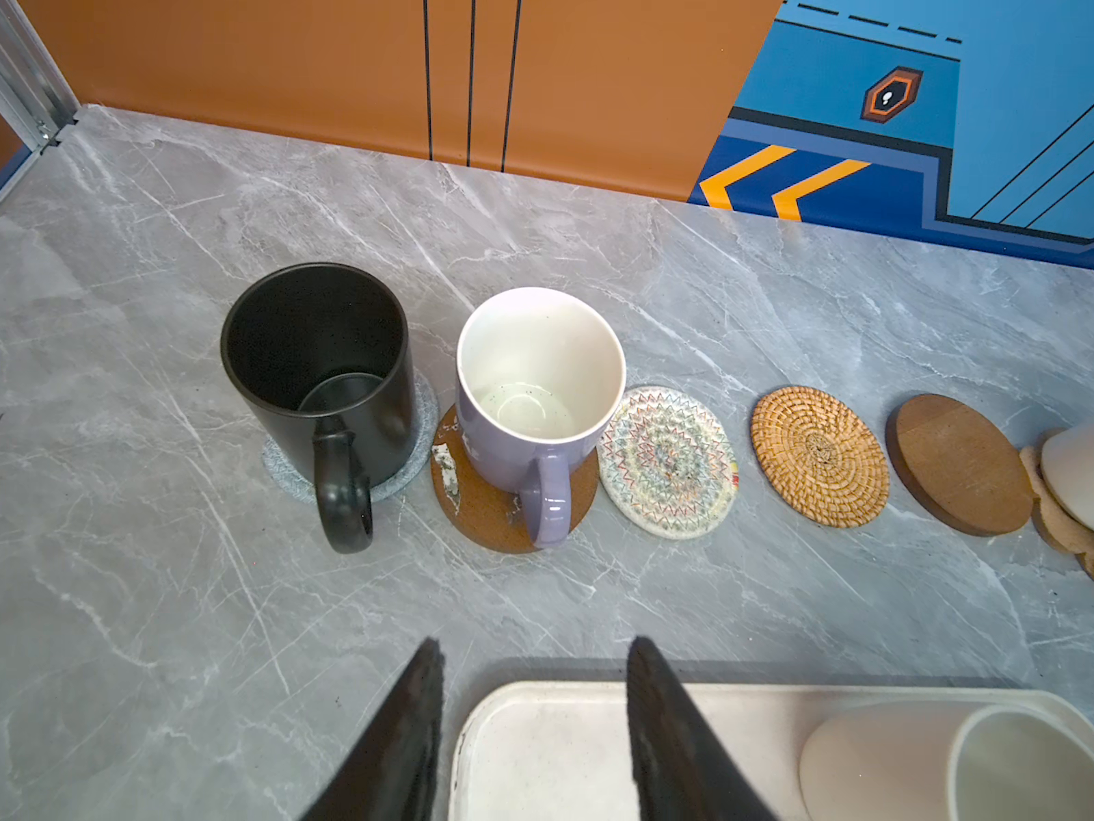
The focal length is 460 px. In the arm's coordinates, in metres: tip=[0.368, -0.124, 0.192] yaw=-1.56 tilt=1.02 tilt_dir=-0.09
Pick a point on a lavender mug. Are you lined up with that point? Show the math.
Lavender mug: pixel (541, 360)
Spot straight below the gripper: (472, 690)
Offset right in the picture ≈ 0.028 m
Offset up in the picture ≈ 0.168 m
Picture right, in the arm's axes = (cos(yaw), sin(yaw)) = (cos(-1.56), sin(-1.56)) = (0.011, -1.000)
Picture up, in the arm's axes = (-sin(yaw), cos(yaw)) = (1.000, 0.011)
Move = offset right * picture right + offset up * picture up = 0.028 * (0.011, -1.000) + 0.168 * (1.000, 0.011) = (0.168, -0.026) m
New position = tip + move = (0.368, -0.124) + (0.168, -0.026) = (0.536, -0.150) m
Length of the move = sqrt(0.168^2 + (-0.026)^2) = 0.170 m
Lined up (within 0.02 m)? 0.170 >= 0.02, so no
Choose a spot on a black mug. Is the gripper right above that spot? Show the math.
Black mug: pixel (314, 334)
Spot straight below the gripper: (472, 690)
Offset right in the picture ≈ -0.105 m
Offset up in the picture ≈ 0.164 m
Picture right, in the arm's axes = (cos(yaw), sin(yaw)) = (cos(-1.56), sin(-1.56)) = (0.011, -1.000)
Picture up, in the arm's axes = (-sin(yaw), cos(yaw)) = (1.000, 0.011)
Move = offset right * picture right + offset up * picture up = -0.105 * (0.011, -1.000) + 0.164 * (1.000, 0.011) = (0.163, 0.107) m
New position = tip + move = (0.368, -0.124) + (0.163, 0.107) = (0.531, -0.017) m
Length of the move = sqrt(0.163^2 + 0.107^2) = 0.195 m
Lined up (within 0.02 m)? 0.195 >= 0.02, so no
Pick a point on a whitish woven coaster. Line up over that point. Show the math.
Whitish woven coaster: pixel (669, 471)
Spot straight below the gripper: (472, 690)
Offset right in the picture ≈ 0.125 m
Offset up in the picture ≈ 0.122 m
Picture right, in the arm's axes = (cos(yaw), sin(yaw)) = (cos(-1.56), sin(-1.56)) = (0.011, -1.000)
Picture up, in the arm's axes = (-sin(yaw), cos(yaw)) = (1.000, 0.011)
Move = offset right * picture right + offset up * picture up = 0.125 * (0.011, -1.000) + 0.122 * (1.000, 0.011) = (0.123, -0.124) m
New position = tip + move = (0.368, -0.124) + (0.123, -0.124) = (0.491, -0.248) m
Length of the move = sqrt(0.123^2 + (-0.124)^2) = 0.175 m
Lined up already (within 0.02 m)? 0.175 >= 0.02, so no
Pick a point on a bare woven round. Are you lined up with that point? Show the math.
Bare woven round: pixel (815, 446)
Spot straight below the gripper: (472, 690)
Offset right in the picture ≈ 0.248 m
Offset up in the picture ≈ 0.149 m
Picture right, in the arm's axes = (cos(yaw), sin(yaw)) = (cos(-1.56), sin(-1.56)) = (0.011, -1.000)
Picture up, in the arm's axes = (-sin(yaw), cos(yaw)) = (1.000, 0.011)
Move = offset right * picture right + offset up * picture up = 0.248 * (0.011, -1.000) + 0.149 * (1.000, 0.011) = (0.152, -0.246) m
New position = tip + move = (0.368, -0.124) + (0.152, -0.246) = (0.520, -0.370) m
Length of the move = sqrt(0.152^2 + (-0.246)^2) = 0.289 m
Lined up (within 0.02 m)? 0.289 >= 0.02, so no
